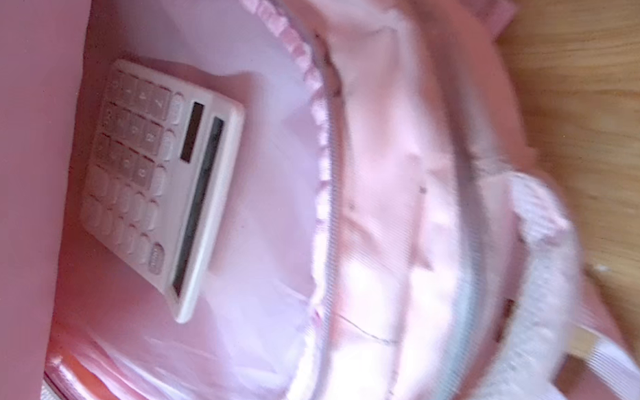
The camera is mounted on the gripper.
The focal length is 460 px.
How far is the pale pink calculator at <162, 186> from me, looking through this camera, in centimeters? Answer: 22.8 centimeters
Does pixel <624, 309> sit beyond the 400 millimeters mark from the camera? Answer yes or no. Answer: no
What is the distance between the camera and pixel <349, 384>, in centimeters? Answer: 19.9 centimeters
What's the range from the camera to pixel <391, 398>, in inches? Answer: 7.8 inches
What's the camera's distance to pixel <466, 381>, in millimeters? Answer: 195 millimeters
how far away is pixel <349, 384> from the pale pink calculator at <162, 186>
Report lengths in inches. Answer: 4.9 inches
